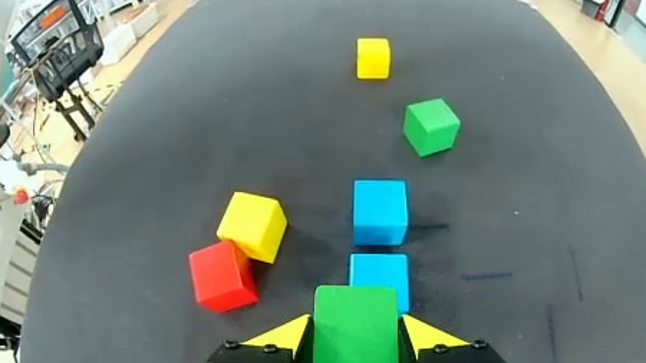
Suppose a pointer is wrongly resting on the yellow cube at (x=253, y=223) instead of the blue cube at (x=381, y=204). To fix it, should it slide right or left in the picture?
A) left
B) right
B
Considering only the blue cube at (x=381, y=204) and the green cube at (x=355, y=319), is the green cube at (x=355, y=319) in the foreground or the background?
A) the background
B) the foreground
B
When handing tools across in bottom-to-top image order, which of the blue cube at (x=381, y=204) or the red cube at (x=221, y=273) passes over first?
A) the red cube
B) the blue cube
A
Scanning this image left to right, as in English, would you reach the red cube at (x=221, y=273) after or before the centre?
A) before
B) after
A
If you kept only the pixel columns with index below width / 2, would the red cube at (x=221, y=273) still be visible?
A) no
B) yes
B
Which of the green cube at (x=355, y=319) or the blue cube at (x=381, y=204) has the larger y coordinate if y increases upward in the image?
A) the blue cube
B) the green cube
A
